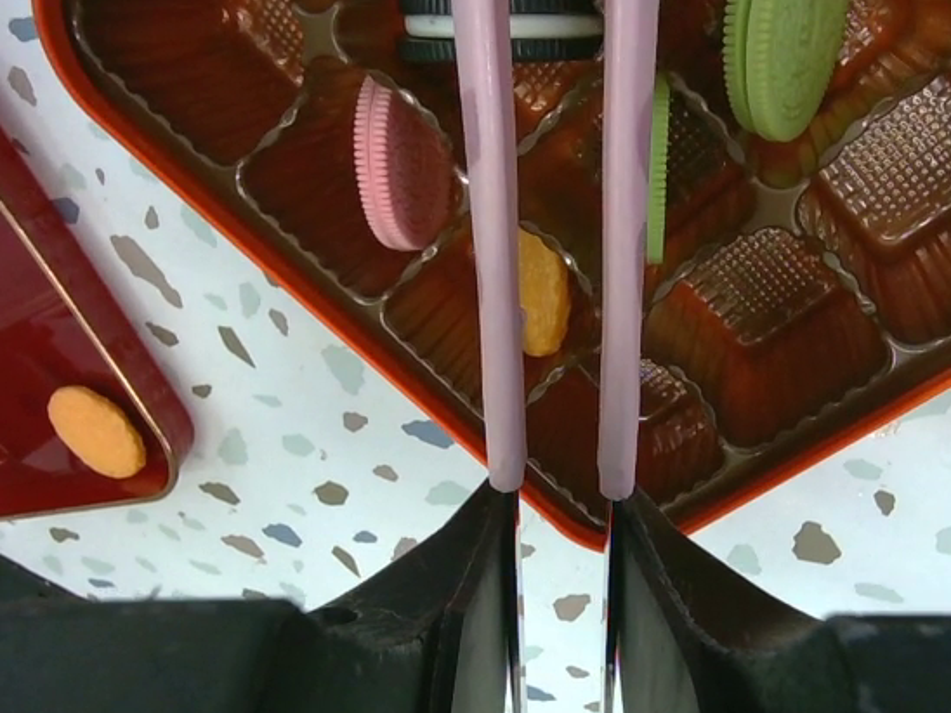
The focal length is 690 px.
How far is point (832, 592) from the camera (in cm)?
24.3
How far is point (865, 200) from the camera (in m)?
0.163
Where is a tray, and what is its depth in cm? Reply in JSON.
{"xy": [861, 330], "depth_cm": 14.9}
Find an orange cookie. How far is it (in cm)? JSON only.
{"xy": [94, 429], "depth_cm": 27.6}
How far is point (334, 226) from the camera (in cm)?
16.7
